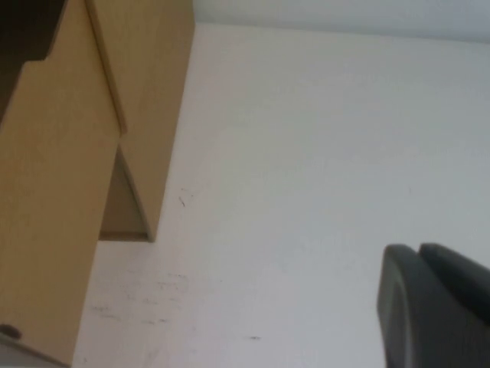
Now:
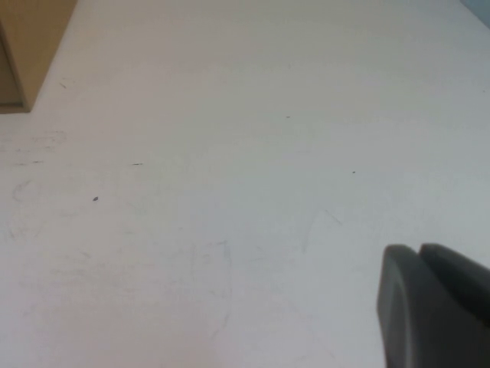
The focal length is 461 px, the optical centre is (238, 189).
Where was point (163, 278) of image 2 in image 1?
out of view
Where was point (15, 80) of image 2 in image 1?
[143, 217]
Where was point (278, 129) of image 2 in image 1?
hidden
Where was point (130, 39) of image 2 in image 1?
[244, 129]
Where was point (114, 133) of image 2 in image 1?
[232, 285]
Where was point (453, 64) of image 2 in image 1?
out of view
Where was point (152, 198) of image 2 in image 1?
out of view
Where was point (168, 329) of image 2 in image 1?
out of view
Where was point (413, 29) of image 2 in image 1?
out of view
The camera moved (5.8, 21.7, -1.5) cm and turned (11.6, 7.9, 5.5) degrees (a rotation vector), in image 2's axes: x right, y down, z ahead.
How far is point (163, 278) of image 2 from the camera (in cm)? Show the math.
Same point in image 1: out of view, so can't triangulate
Estimated depth ~ 27.8 cm
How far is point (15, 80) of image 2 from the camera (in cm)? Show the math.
Same point in image 1: (143, 217)
Lens distortion: small
Corrected for the turn = (143, 217) rotated by (-11.6, -7.9, -5.5) degrees = (77, 329)
Shift in y = 329 - 80 = 249 px
Pixels from centre = 329 - 189 = 140 px
Depth = (focal length * move down - pixels from centre * move ahead) / shift = (461 * 21.7 - 140 * (-1.5)) / 249 = (10003.7 - (-210)) / 249 = 10213.7 / 249 = 41.0 cm
